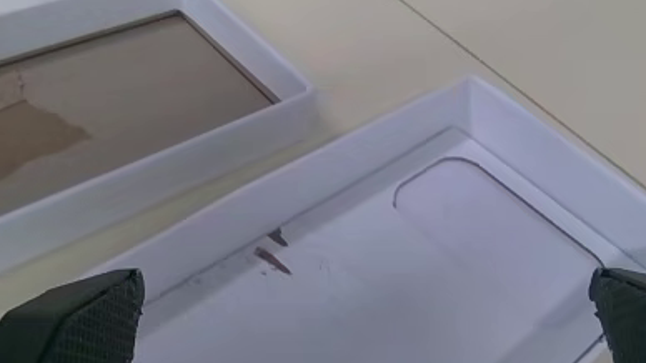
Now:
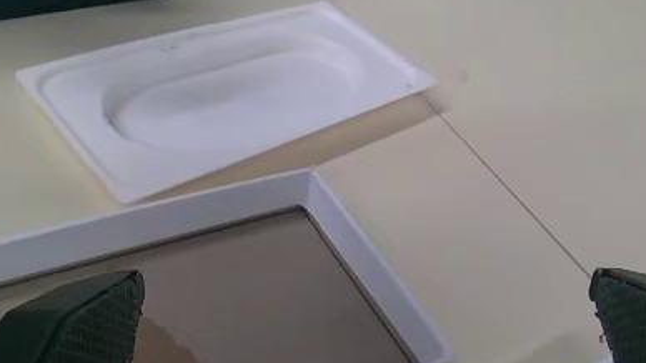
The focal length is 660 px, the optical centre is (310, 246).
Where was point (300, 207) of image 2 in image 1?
[177, 11]
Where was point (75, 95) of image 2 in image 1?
out of view
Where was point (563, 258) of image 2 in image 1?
[431, 31]
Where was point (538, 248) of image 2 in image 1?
[407, 25]
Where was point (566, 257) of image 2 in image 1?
[434, 29]
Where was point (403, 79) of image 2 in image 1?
out of view
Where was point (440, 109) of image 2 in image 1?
out of view
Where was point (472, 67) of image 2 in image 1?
out of view
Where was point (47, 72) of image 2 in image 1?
out of view
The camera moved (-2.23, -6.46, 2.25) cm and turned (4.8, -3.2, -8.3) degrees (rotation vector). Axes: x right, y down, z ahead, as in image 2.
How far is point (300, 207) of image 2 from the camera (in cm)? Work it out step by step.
Match in image 1: (177, 11)
Lens distortion: small
With the camera's turn undone = (177, 11) rotated by (-4.8, 3.2, 8.3) degrees = (248, 60)
Disparity in y = 60 − 207 = -147 px
Pixels from centre = 60 − 246 = -186 px
Depth = (focal length × move down − pixels from centre × move ahead) / disparity = (660 × (-6.46) − (-186) × 2.25) / (-147) = (-4263.6 − (-418.5)) / (-147) = -3845.1 / (-147) = 26.2 cm
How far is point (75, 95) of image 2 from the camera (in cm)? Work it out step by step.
Match in image 1: out of view, so can't triangulate
Depth by eye ≈ 28.1 cm
